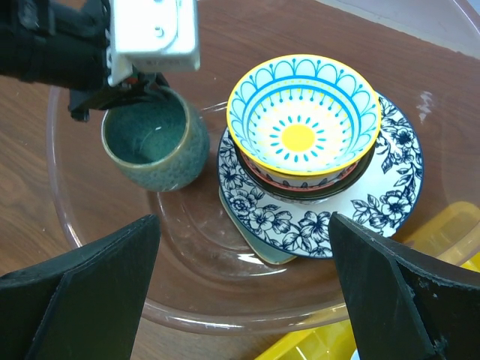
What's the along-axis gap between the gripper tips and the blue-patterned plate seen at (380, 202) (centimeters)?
9.9
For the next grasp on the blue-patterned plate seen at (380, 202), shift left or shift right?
right
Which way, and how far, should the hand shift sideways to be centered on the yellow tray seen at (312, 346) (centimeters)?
7.6 right
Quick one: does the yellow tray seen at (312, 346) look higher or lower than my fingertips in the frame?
lower
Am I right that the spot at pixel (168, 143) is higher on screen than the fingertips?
yes
